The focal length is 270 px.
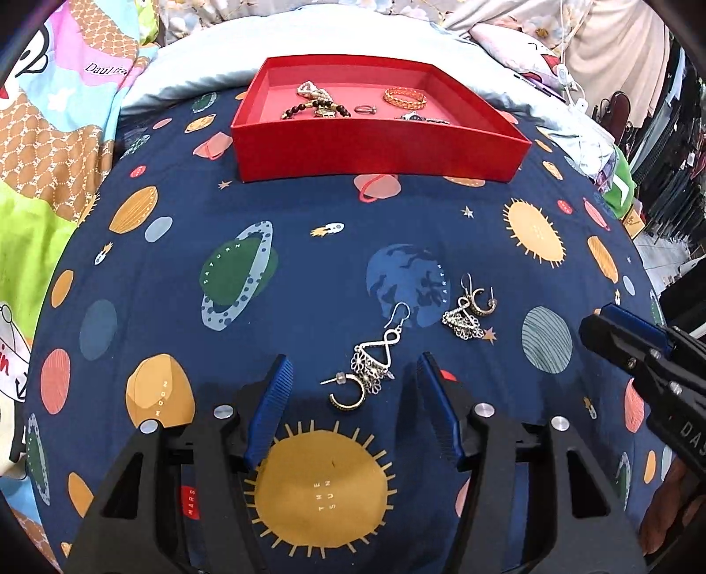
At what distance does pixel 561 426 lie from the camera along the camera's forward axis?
5.8cm

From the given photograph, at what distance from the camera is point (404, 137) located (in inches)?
6.66

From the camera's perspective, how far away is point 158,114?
0.899 ft

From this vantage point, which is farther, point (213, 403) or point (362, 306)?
point (362, 306)

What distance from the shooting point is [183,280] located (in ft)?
0.458

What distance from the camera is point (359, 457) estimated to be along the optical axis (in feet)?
0.347

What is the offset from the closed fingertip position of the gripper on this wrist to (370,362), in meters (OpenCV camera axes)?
(0.009, 0.002, -0.002)

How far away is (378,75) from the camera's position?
0.302 meters

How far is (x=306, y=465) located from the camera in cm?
10.1

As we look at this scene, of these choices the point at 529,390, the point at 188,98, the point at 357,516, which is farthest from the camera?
the point at 188,98

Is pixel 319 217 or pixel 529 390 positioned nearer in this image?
pixel 529 390

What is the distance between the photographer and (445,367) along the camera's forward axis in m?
0.131

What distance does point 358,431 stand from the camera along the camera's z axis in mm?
112

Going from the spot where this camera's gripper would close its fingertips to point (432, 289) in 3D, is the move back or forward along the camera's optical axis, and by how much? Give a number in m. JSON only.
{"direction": "forward", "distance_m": 0.022}

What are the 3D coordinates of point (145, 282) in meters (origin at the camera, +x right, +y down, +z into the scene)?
(-0.132, -0.003, 0.136)

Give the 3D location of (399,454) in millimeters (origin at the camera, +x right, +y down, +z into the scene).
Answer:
(22, 77, 107)

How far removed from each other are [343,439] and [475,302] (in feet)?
0.349

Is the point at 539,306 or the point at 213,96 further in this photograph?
the point at 213,96

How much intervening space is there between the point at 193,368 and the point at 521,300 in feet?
0.655

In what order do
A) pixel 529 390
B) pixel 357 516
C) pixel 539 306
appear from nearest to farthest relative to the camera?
pixel 357 516, pixel 529 390, pixel 539 306

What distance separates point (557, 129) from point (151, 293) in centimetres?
70.6

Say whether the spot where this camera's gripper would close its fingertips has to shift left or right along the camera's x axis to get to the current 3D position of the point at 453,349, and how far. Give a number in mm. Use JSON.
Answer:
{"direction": "right", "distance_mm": 54}

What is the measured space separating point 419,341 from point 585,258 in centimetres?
19.9

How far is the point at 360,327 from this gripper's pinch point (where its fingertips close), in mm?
17

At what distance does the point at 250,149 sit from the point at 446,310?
0.162m

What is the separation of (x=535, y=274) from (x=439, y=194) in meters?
0.095

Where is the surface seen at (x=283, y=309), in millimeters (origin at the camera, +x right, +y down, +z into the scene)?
(-37, 12, 139)
